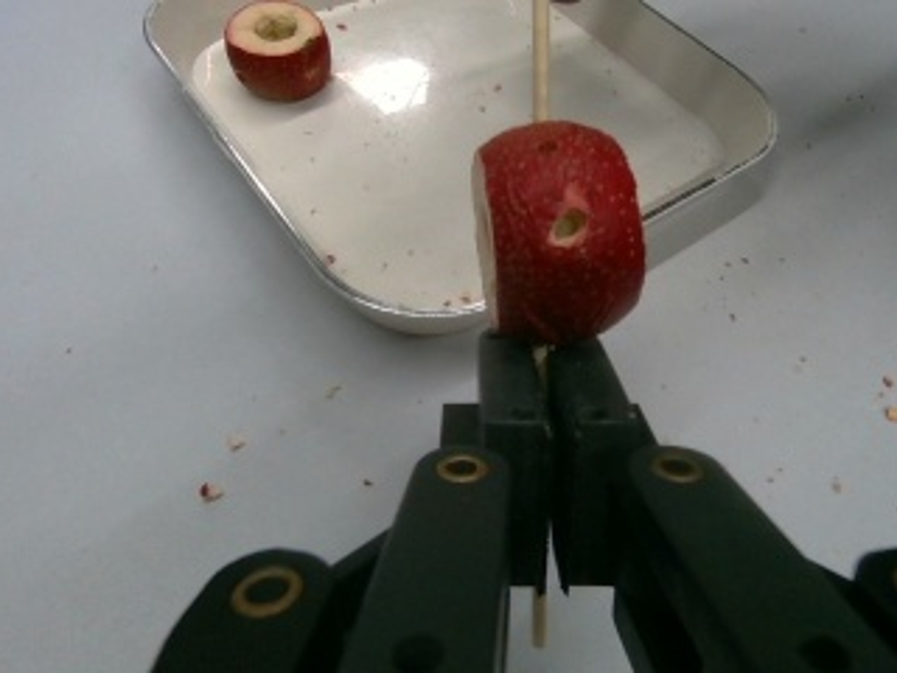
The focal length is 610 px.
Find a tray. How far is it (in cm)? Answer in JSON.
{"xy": [354, 158], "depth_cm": 17.4}
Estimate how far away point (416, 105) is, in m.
0.190
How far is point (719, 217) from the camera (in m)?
0.183
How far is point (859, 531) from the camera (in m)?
0.133
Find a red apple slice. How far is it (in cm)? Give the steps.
Pixel: (276, 35)
Endpoints: (228, 50), (329, 50)
Size in the image = 329 - 228 = 101 px
Real size ≈ 2.8 cm
Depth = focal length * real size / size in the image = 610 * 2.8 / 101 = 16.9 cm
